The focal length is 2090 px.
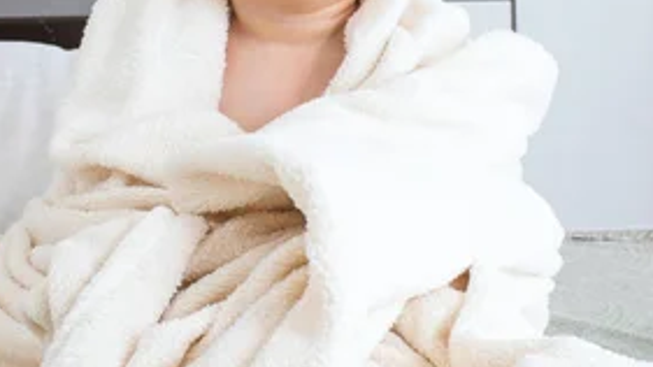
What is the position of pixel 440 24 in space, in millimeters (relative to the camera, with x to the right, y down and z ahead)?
(86, -120, 1572)

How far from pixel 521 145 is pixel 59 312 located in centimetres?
39

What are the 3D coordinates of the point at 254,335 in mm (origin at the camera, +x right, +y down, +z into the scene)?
(-46, 96, 1329)

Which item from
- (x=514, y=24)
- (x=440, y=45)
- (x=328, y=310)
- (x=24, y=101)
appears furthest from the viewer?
(x=514, y=24)

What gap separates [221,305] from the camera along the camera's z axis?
1.38 m

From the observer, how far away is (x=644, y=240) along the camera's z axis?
2069 mm

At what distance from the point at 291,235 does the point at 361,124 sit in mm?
93

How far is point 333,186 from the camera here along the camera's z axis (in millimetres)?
1337

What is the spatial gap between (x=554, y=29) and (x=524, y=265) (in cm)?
193

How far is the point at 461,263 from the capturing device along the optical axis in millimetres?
1405

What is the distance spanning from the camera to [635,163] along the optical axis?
11.2 feet

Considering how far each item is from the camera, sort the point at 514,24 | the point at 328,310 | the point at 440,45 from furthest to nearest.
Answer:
the point at 514,24 > the point at 440,45 > the point at 328,310

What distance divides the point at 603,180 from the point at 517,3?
1.05 ft

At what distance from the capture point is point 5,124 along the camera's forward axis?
1887mm

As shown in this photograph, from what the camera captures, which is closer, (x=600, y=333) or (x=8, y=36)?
(x=600, y=333)

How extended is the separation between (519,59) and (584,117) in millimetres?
1857

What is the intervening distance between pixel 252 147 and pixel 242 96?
0.24m

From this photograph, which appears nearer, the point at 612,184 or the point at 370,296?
the point at 370,296

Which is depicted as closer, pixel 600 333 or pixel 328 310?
pixel 328 310

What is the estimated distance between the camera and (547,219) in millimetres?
1519

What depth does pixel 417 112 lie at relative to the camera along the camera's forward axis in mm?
1472

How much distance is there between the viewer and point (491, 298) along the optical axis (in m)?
1.41

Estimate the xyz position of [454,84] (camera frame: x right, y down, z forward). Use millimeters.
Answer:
(93, -72, 1516)
